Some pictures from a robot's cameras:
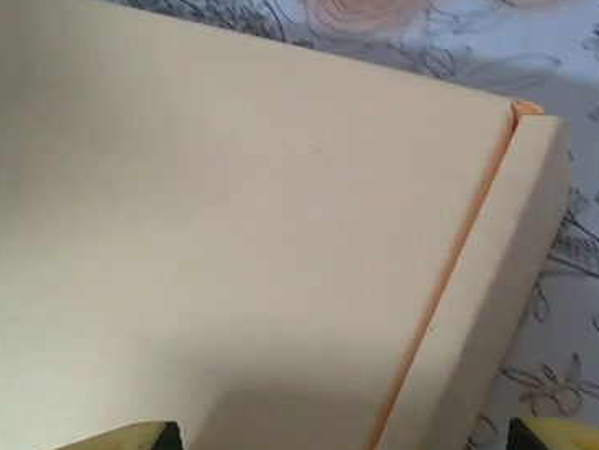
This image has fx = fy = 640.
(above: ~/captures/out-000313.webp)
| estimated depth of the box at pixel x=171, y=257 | 110 millimetres. |
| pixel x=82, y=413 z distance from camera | 108 millimetres. |
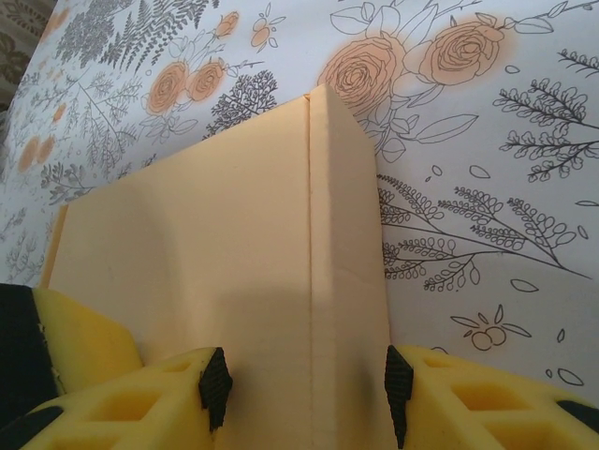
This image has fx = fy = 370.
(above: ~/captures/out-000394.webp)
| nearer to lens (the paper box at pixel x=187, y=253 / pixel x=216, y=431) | Pixel x=216, y=431. |
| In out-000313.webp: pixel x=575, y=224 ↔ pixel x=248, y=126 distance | 66 millimetres. |
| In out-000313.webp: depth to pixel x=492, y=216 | 93 millimetres. |
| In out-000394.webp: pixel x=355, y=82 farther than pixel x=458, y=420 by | 97 millimetres. |
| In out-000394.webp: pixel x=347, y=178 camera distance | 108 millimetres. |
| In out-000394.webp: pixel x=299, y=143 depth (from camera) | 105 millimetres. |
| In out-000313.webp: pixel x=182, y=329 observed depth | 105 millimetres. |
